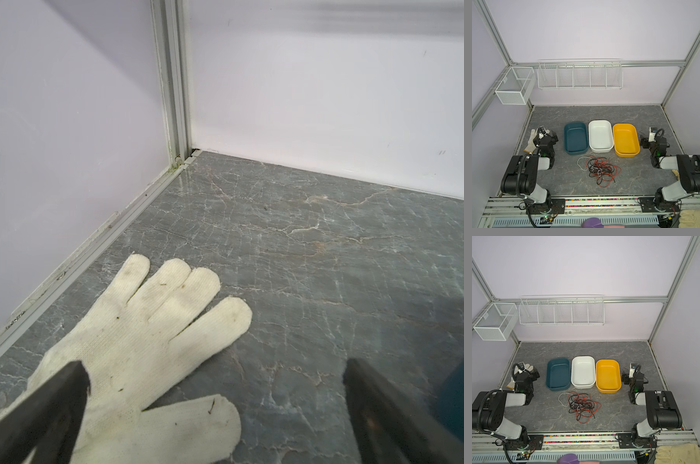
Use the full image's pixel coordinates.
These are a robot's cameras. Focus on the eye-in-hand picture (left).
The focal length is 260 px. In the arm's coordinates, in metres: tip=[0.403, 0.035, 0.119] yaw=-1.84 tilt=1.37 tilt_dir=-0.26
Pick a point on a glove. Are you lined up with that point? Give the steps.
Glove: at (148, 321)
Where the gripper would land, going straight down: (210, 462)
Offset right in the picture: about -0.052 m
Offset up in the picture: about 0.087 m
Picture right, in the arm's axes = (cos(yaw), sin(yaw)) = (cos(-1.84), sin(-1.84)) = (-0.266, -0.964)
Picture up, in the arm's axes = (-sin(yaw), cos(yaw)) = (0.964, -0.266)
Move = offset right * picture right + offset up * picture up = -0.052 * (-0.266, -0.964) + 0.087 * (0.964, -0.266) = (0.098, 0.027) m
Target = tip + move = (0.403, 0.035) + (0.098, 0.027) = (0.501, 0.062) m
Length of the move = sqrt(0.098^2 + 0.027^2) = 0.102 m
Lined up (within 0.02 m)? 0.102 >= 0.02, so no
